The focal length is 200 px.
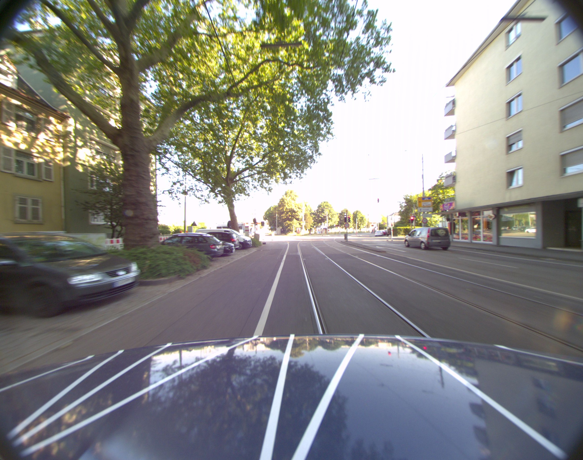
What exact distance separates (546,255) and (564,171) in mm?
5164

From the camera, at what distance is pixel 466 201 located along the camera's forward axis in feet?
67.4

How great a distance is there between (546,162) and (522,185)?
1965mm

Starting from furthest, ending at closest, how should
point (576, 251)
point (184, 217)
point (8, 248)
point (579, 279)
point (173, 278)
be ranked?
1. point (184, 217)
2. point (576, 251)
3. point (579, 279)
4. point (173, 278)
5. point (8, 248)

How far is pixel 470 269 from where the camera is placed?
9.27m

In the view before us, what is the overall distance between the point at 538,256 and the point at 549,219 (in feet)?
10.3

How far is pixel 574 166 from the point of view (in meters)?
11.8

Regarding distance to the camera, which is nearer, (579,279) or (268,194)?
(579,279)

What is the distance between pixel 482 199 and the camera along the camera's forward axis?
60.6 ft

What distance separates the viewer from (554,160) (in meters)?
12.7

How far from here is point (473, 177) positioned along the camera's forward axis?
64.4 feet

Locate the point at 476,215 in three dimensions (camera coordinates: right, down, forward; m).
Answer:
(17.47, -1.63, 19.51)

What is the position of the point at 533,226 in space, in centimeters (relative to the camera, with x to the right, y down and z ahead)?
(1638, -41, 1391)

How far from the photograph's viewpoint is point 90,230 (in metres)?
16.9

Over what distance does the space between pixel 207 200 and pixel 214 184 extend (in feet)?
9.79

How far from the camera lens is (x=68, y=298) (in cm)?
391

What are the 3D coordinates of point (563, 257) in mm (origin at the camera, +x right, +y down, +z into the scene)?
(15537, 1462, 11719)

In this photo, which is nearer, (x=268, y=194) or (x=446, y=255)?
(x=446, y=255)

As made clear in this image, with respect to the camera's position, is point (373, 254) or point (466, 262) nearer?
point (466, 262)

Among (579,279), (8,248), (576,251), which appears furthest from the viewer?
(576,251)

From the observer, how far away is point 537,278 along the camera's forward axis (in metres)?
7.55

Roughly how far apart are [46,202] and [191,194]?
9.68 metres

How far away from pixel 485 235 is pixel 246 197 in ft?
85.7
